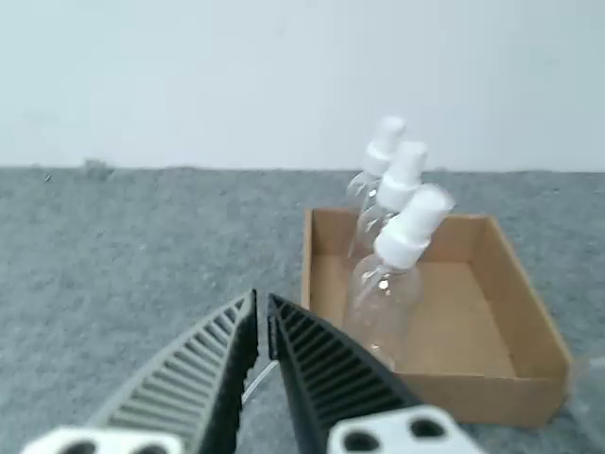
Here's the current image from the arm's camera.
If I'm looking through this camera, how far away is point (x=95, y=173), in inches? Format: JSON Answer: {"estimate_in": 17.1}
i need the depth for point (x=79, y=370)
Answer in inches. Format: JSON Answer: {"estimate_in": 10.8}
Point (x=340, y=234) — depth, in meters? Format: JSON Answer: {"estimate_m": 0.355}
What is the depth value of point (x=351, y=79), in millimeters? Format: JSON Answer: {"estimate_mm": 464}
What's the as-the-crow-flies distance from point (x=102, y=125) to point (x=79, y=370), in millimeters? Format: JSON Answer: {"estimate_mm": 320}
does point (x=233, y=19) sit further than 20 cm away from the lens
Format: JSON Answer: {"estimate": true}
